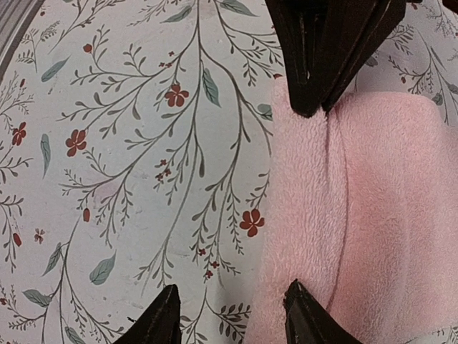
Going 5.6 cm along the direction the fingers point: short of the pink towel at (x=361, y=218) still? No.
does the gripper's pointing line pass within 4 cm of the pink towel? No.
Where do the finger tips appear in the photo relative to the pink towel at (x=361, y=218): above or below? Below.
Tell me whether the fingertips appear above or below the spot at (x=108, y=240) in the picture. Below.
